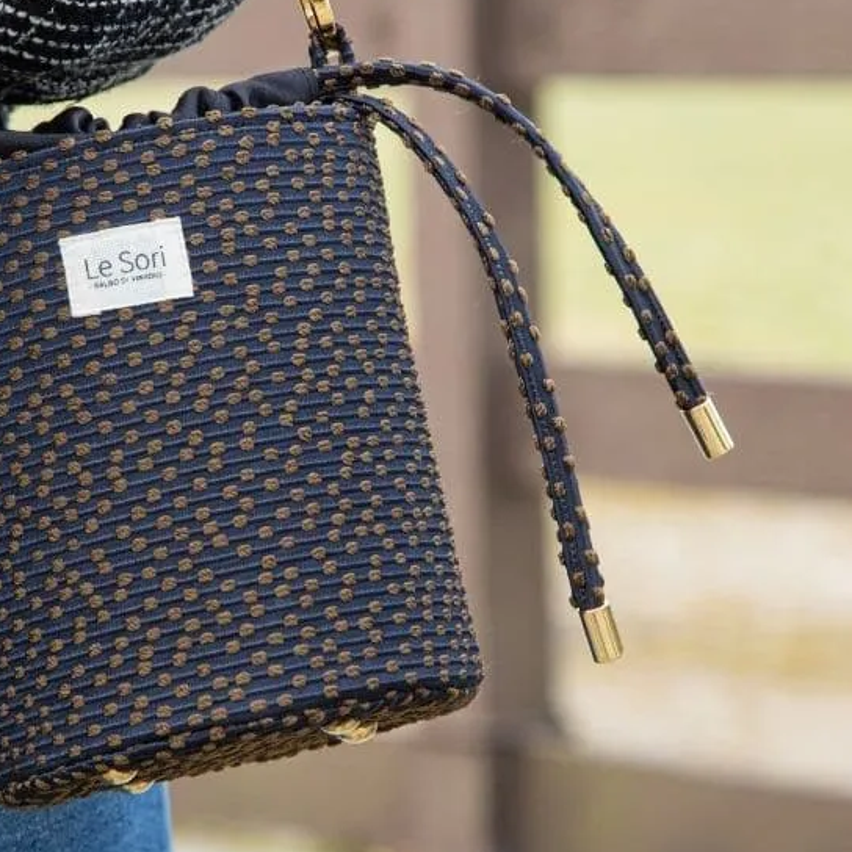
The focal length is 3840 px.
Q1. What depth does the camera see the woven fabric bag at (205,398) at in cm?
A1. Somewhere near 113.8 cm.

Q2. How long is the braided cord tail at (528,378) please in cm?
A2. Approximately 18.7 cm.

